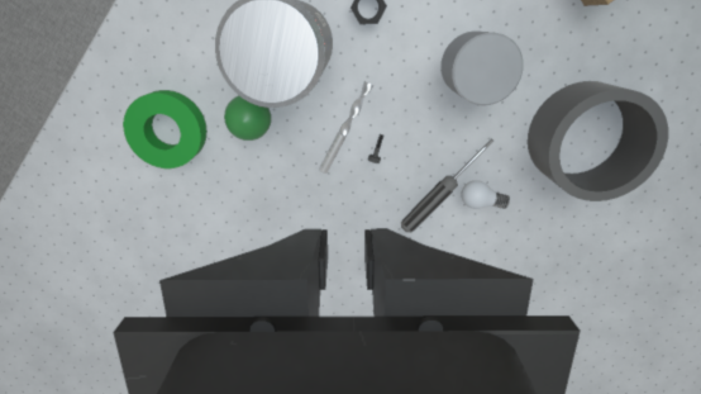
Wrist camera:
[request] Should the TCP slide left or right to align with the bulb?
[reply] Right
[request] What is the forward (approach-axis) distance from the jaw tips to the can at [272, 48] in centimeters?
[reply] About 14.0 centimeters
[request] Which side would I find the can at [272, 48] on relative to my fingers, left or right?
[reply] Left
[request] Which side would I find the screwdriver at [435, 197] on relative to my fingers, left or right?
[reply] Right
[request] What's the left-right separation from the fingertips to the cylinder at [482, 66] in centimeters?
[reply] 10.3 centimeters right
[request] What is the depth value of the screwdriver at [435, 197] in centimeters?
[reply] About 40.6 centimeters
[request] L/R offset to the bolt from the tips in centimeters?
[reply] 2.8 centimeters right
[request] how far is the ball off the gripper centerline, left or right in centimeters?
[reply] 8.0 centimeters left
